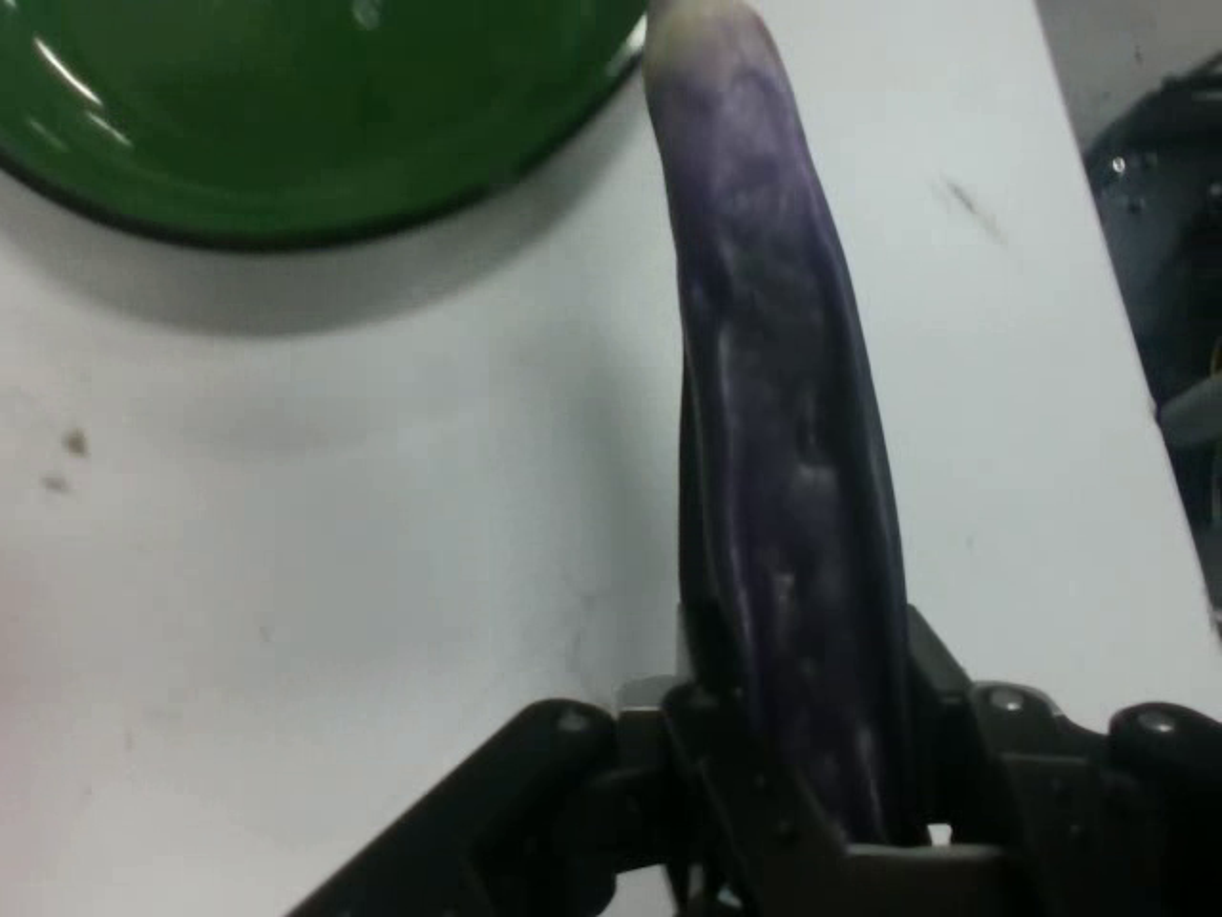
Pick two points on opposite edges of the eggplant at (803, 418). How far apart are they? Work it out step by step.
Physical size ≈ 2.6 cm
Edge pixels: (695, 433), (877, 408)
Size in the image = √((877 - 695)² + (433 - 408)²) = 184 px
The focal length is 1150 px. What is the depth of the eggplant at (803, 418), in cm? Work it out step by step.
Depth = focal length × physical size / size in the image = 1150 × 2.6 / 184 = 16.2 cm
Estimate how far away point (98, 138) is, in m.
0.315
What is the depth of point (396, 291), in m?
0.314
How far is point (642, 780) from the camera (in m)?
0.132
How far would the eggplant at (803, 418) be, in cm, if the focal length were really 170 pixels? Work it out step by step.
Depth = focal length × physical size / size in the image = 170 × 2.6 / 184 = 2.4 cm
